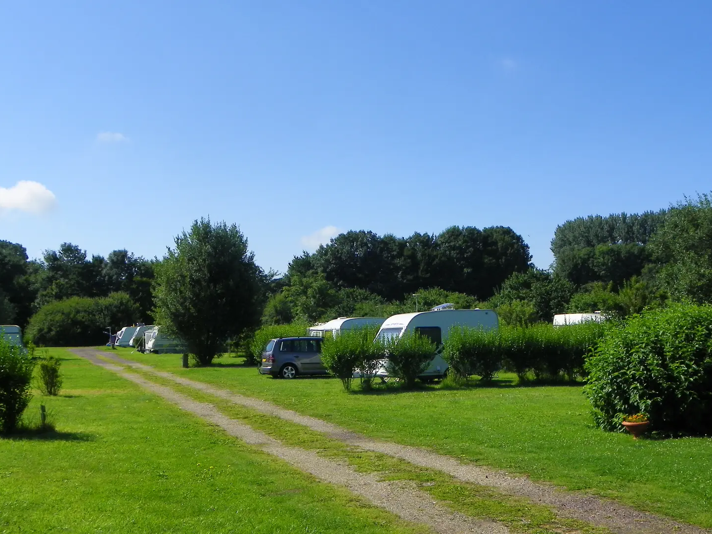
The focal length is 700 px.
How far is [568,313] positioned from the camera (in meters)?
45.6

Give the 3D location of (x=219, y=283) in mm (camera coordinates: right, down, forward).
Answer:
(-7407, 903, 38690)

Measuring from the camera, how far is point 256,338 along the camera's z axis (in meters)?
36.4

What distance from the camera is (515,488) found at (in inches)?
330

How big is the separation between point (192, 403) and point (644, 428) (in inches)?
479

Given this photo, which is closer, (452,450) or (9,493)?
(9,493)

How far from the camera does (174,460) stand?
34.2 ft

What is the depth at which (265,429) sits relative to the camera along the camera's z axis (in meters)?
14.1

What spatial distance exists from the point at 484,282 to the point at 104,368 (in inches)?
1983

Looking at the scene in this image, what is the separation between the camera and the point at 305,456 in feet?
36.1

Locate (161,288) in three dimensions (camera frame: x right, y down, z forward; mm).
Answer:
(-10555, 1149, 38980)

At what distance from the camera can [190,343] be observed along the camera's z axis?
38235 mm

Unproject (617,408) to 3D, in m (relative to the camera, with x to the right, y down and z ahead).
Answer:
(4.70, 2.53, 12.40)

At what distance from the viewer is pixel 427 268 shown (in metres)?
77.3

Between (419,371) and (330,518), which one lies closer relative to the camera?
(330,518)

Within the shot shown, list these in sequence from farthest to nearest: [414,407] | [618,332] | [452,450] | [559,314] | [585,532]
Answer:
1. [559,314]
2. [414,407]
3. [618,332]
4. [452,450]
5. [585,532]

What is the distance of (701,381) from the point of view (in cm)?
1144

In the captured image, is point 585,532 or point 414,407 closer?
point 585,532

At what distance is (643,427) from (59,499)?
8.84 meters

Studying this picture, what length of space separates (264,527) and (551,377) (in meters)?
19.0

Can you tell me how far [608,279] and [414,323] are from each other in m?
57.0

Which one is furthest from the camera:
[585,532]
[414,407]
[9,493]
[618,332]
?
[414,407]

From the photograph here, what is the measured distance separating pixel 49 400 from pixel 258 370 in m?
11.9
